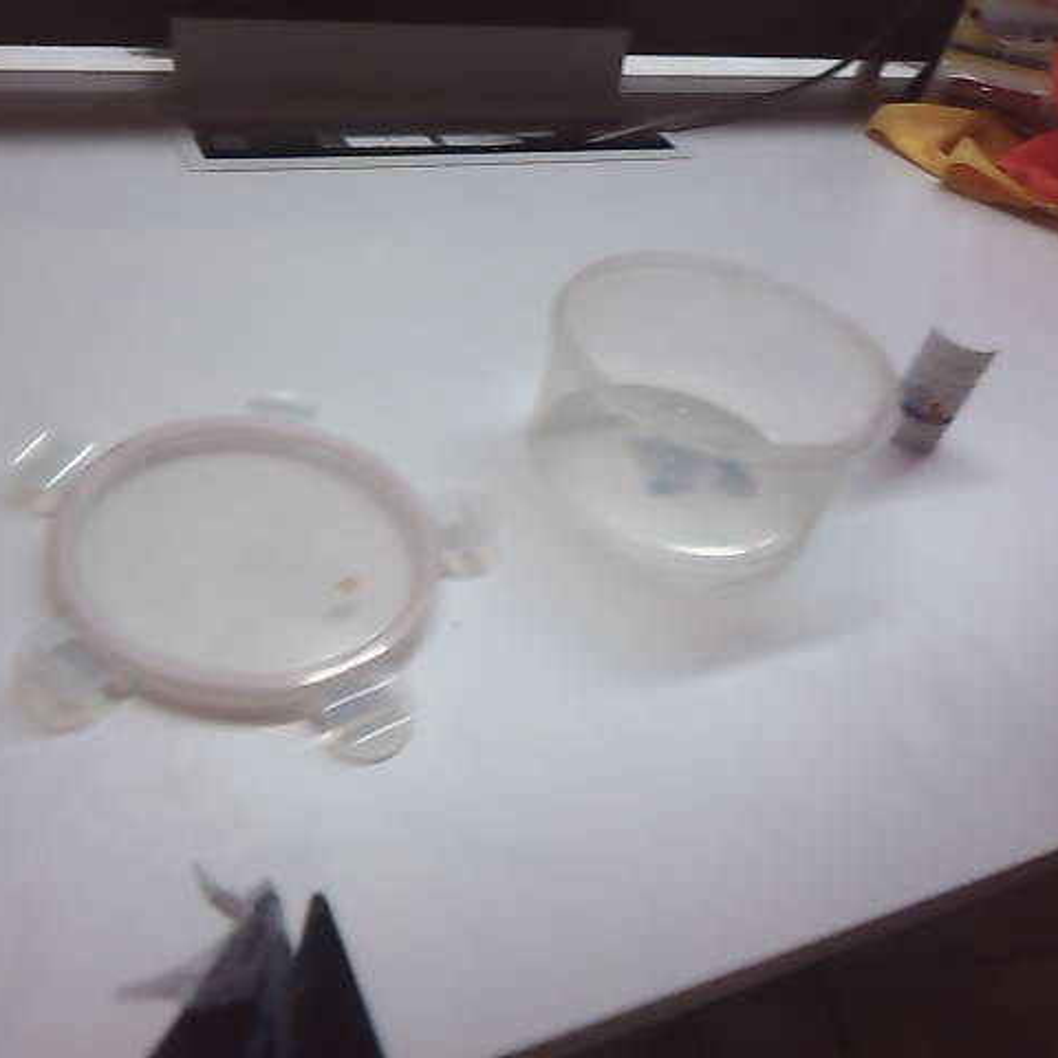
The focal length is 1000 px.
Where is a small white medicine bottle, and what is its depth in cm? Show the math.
Position in the image: (944, 391)
Edges: (899, 449), (962, 345)
Apparent span = √((962 - 899)² + (449 - 345)²) = 122 px
Real span ≈ 6.2 cm
Depth = focal length × real span / apparent span = 1000 × 6.2 / 122 = 50.8 cm
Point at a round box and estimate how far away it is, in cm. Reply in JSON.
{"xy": [715, 413], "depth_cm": 53.0}
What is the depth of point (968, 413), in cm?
56.7
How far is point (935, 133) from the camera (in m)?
0.85
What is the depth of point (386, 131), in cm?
72.6
